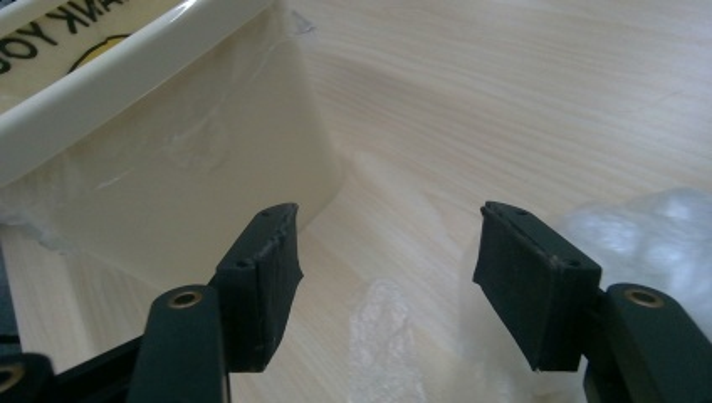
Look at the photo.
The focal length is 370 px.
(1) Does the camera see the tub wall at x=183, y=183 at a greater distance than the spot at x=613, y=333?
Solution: yes
